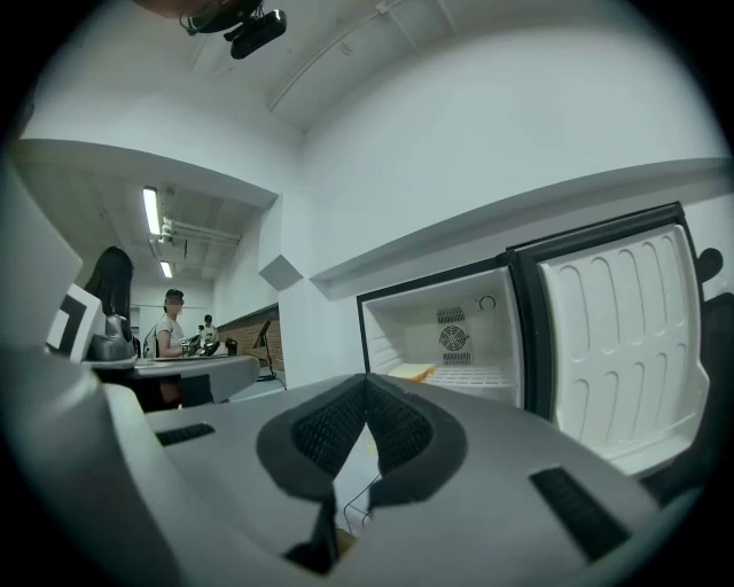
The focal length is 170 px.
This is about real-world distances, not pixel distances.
Q: Please determine how far apart point (335,261) and point (508,165) are. Reply in plain English.
A: Point (335,261) and point (508,165) sit about 85.3 cm from each other.
Q: Can you estimate how far point (395,372) is from point (333,304)? Reply in plain English.
A: Straight-line distance, point (333,304) to point (395,372): 72.3 cm.
Q: Based on this photo, what's the distance between point (219,295) and point (240,317)? Reply in plain English.
A: The segment joining point (219,295) and point (240,317) has a length of 202.8 cm.
Q: As seen in the photo, which lies farther from the camera: point (395,372) or point (411,192)? Reply in plain English.
A: Between point (395,372) and point (411,192), the one lying at greater depth is point (411,192).
Q: Distance from camera: which is greater, point (240,317) or point (508,165)? Reply in plain English.
A: Measured from the camera, the farther of point (240,317) and point (508,165) is point (240,317).
Q: Depth-wise, which is further back, point (333,304) or point (219,295)? Reply in plain English.
A: Of point (333,304) and point (219,295), the more remote from the camera is point (219,295).
Q: What's the camera depth reading for point (335,261)? Reply in plain English.
A: The z-distance from the camera to point (335,261) is 88.8 cm.
